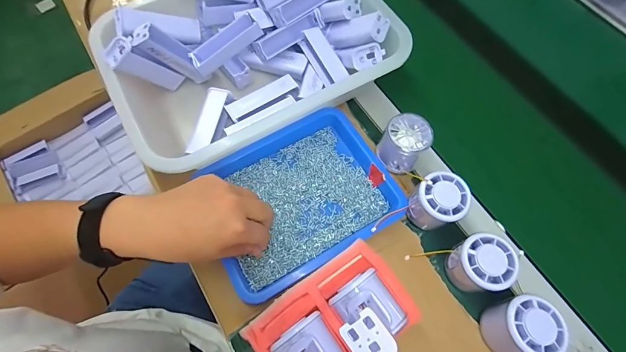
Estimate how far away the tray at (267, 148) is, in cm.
42.0
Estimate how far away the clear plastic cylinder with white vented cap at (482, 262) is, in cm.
37.6
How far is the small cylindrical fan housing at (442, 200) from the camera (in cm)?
40.2
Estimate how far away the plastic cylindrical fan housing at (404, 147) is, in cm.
43.5
